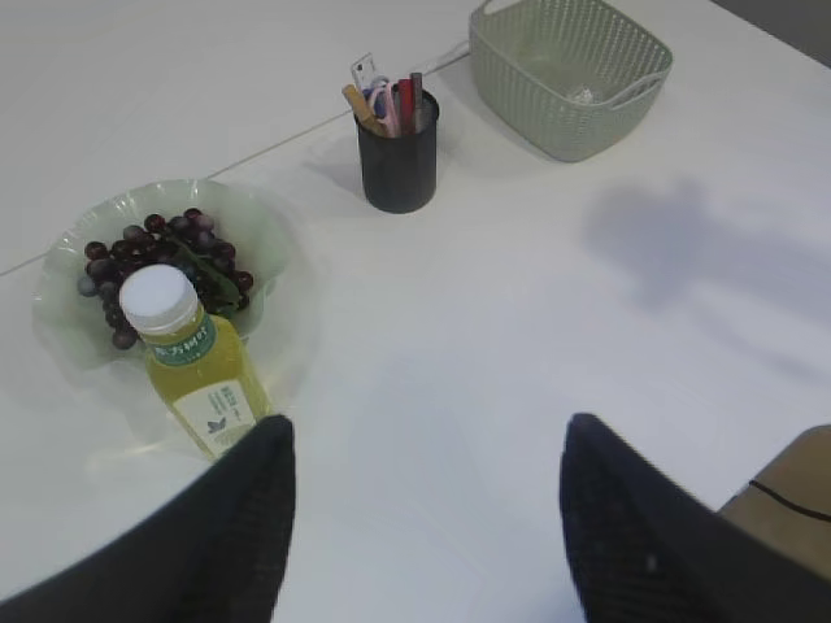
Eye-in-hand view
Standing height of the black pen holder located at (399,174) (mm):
95
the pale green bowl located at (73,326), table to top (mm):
55
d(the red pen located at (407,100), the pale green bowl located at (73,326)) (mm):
368
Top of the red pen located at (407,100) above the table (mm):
113
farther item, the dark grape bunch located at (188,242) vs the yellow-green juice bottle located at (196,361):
dark grape bunch
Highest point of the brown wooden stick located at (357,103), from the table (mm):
133
